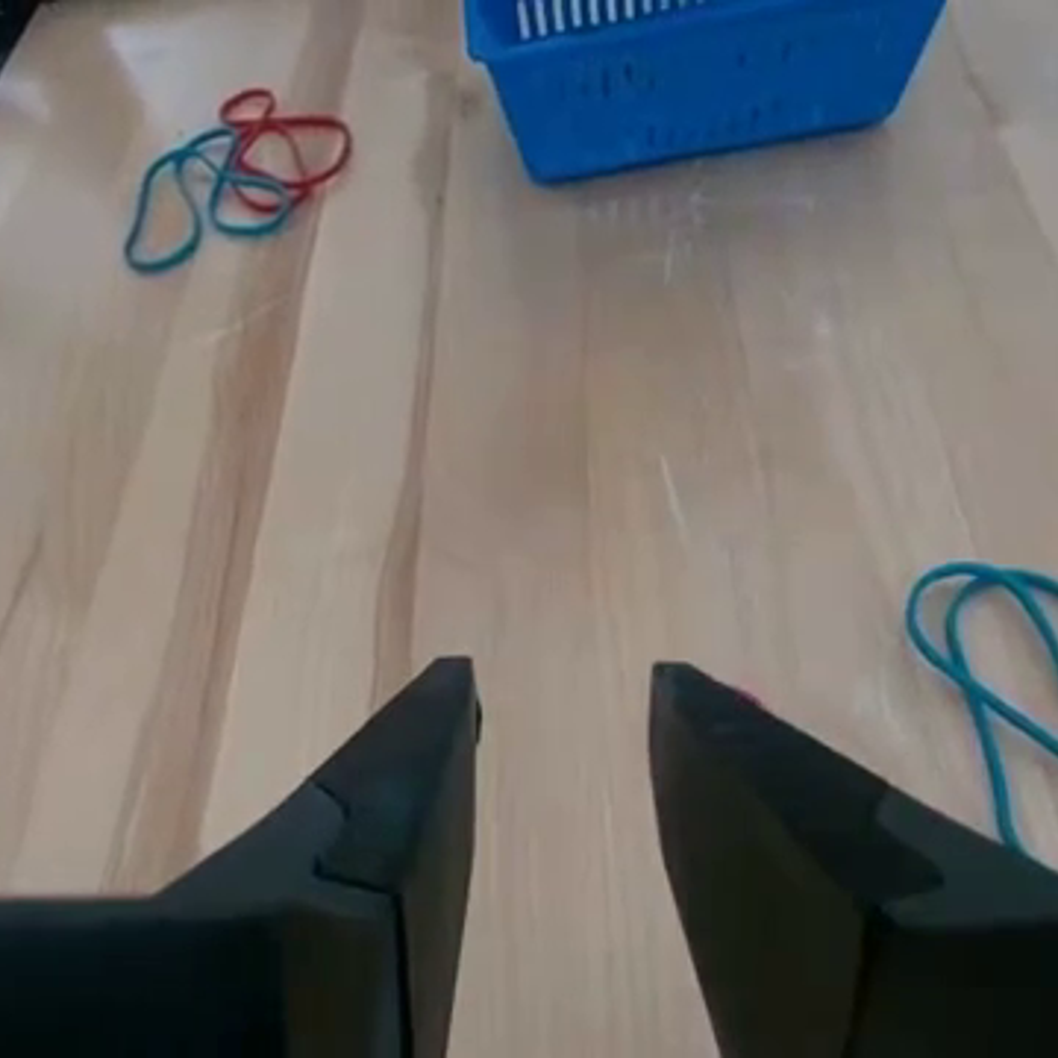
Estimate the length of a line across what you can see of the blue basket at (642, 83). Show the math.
True size ≈ 13.4 cm
Edges: (498, 91), (903, 91)
Size in pixels = 903 − 498 = 405 px
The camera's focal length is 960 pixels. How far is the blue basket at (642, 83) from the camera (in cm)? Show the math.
Depth = focal length × true size / size in pixels = 960 × 13.4 / 405 = 31.8 cm
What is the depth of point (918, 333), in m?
0.271
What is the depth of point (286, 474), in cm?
28.2
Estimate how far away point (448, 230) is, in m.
0.334
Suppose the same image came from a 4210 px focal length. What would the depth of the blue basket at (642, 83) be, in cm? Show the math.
Depth = focal length × true size / size in pixels = 4210 × 13.4 / 405 = 139.3 cm
